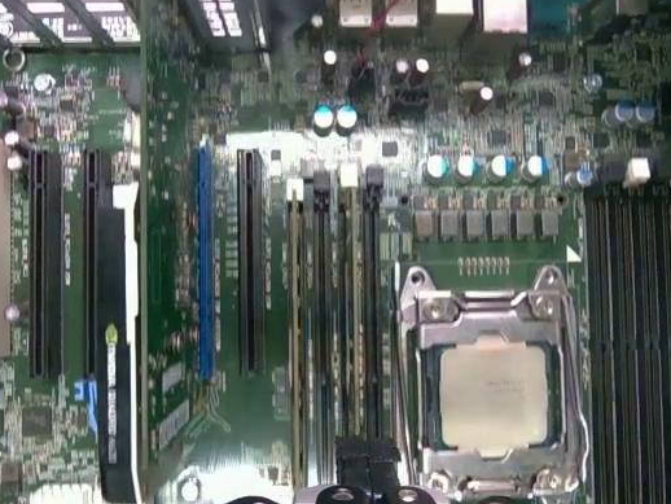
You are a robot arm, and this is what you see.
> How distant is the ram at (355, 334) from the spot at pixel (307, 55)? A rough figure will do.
12 centimetres
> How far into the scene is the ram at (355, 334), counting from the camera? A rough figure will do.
21 centimetres
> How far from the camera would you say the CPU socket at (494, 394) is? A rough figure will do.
20 centimetres
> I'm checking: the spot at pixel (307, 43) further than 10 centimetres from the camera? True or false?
True
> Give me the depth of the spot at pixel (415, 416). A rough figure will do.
20 centimetres
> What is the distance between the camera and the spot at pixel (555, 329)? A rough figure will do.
21 centimetres
